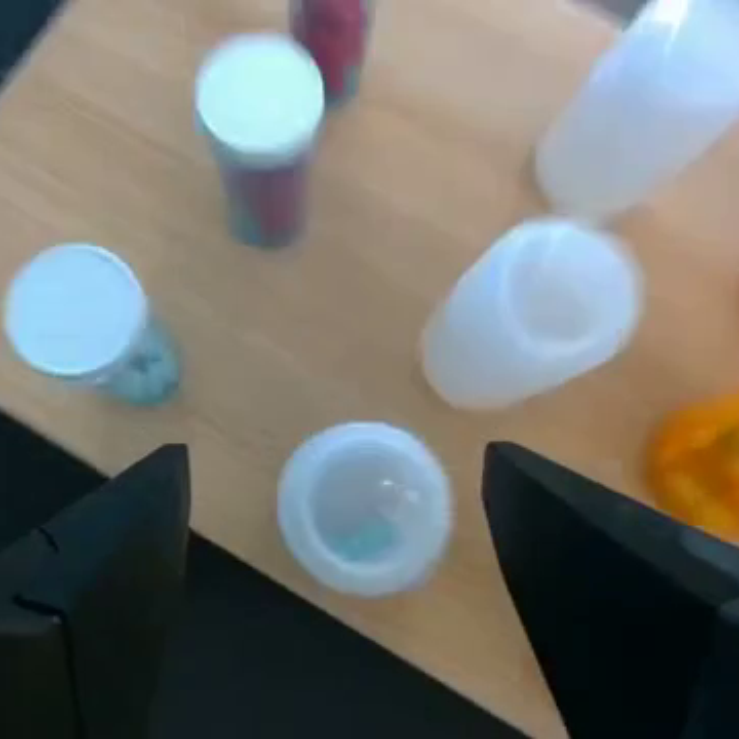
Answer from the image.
A horizontal scan of the image sees the white bottle at <688, 70> before the small bottle at <341, 48>. At which edge, right or left, does the scan finish? Left.
A mislabeled point sits on the white bottle at <688, 70> although it was supposed to mark the small bottle at <341, 48>. Is the mistake an offset to the left or right? Right.
Poking the white cap at <76, 300> so it moves away from the image's vertical centre line: right or left side? Right.
